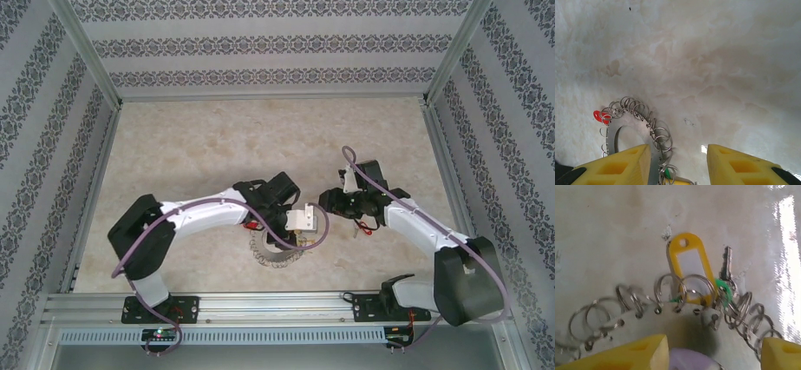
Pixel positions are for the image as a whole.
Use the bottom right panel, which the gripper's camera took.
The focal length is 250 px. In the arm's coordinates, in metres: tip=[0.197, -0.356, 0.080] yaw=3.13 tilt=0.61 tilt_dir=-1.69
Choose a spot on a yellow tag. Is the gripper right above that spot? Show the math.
Yellow tag: at (687, 251)
Spot straight below the gripper: (707, 326)
Error right in the image ≈ -0.014 m
Error up in the image ≈ 0.047 m
Image right, in the arm's axes = (cos(yaw), sin(yaw)) = (cos(3.13), sin(3.13)) = (-1.000, 0.012)
Image up, in the arm's axes = (-sin(yaw), cos(yaw)) = (-0.012, -1.000)
Move = error right × image right + error up × image up = -0.014 × (-1.000, 0.012) + 0.047 × (-0.012, -1.000) = (0.013, -0.047) m
New position = tip + move = (0.197, -0.356) + (0.013, -0.047) = (0.210, -0.403) m
Distance to move = √(0.013² + (-0.047)²) = 0.049 m
Lined up (within 0.02 m)? 0.049 ≥ 0.02, so no
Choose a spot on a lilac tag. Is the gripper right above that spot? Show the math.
Lilac tag: at (684, 366)
Spot straight below the gripper: (707, 326)
Error right in the image ≈ -0.014 m
Error up in the image ≈ -0.024 m
Image right, in the arm's axes = (cos(yaw), sin(yaw)) = (cos(3.13), sin(3.13)) = (-1.000, 0.012)
Image up, in the arm's axes = (-sin(yaw), cos(yaw)) = (-0.012, -1.000)
Move = error right × image right + error up × image up = -0.014 × (-1.000, 0.012) + (-0.024) × (-0.012, -1.000) = (0.014, 0.024) m
New position = tip + move = (0.197, -0.356) + (0.014, 0.024) = (0.211, -0.332) m
Distance to move = √(0.014² + 0.024²) = 0.028 m
Lined up (within 0.02 m)? 0.028 ≥ 0.02, so no
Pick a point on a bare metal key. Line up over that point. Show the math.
Bare metal key: at (726, 264)
Spot straight below the gripper: (707, 326)
Error right in the image ≈ 0.013 m
Error up in the image ≈ 0.039 m
Image right, in the arm's axes = (cos(yaw), sin(yaw)) = (cos(3.13), sin(3.13)) = (-1.000, 0.012)
Image up, in the arm's axes = (-sin(yaw), cos(yaw)) = (-0.012, -1.000)
Move = error right × image right + error up × image up = 0.013 × (-1.000, 0.012) + 0.039 × (-0.012, -1.000) = (-0.013, -0.039) m
New position = tip + move = (0.197, -0.356) + (-0.013, -0.039) = (0.184, -0.395) m
Distance to move = √((-0.013)² + (-0.039)²) = 0.041 m
Lined up before moving (within 0.02 m)? 0.041 ≥ 0.02, so no
